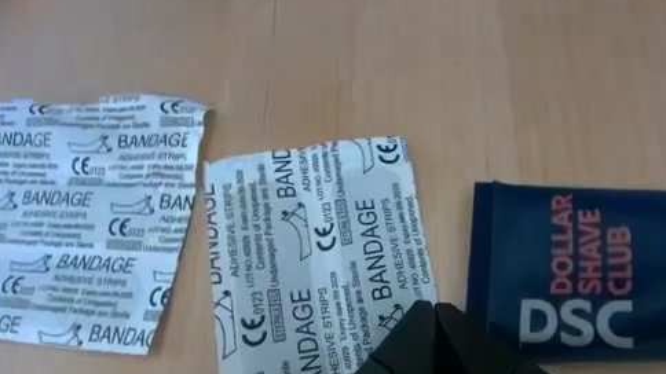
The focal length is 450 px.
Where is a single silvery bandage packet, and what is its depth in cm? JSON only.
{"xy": [317, 260], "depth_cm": 12.3}
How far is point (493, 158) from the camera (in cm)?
12.5
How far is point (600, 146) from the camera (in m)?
0.120
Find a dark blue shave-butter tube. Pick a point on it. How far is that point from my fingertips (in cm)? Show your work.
Where the fingertips would meet: at (430, 321), depth ≈ 11.0 cm
Dark blue shave-butter tube: at (647, 272), depth ≈ 9.4 cm
Ahead = object depth - fingertip depth = 9.4 - 11.0 = -1.6 cm
Right of the fingertips ≈ 4.5 cm
Down from the fingertips ≈ -1.3 cm
Distance = √(ahead² + right² + down²) = √((-1.6)² + 4.5² + (-1.3)²) = 4.9 cm
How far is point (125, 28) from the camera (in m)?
0.167
